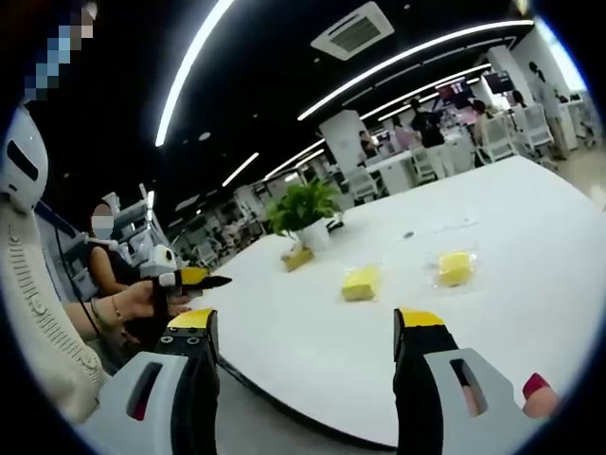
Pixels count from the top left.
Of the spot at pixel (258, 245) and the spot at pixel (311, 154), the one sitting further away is the spot at pixel (311, 154).
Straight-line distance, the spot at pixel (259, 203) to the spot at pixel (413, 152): 408 cm.
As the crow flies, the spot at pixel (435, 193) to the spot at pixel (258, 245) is 153 cm.
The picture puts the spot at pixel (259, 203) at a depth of 542 cm.
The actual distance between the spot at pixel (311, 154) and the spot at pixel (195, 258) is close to 454 cm.
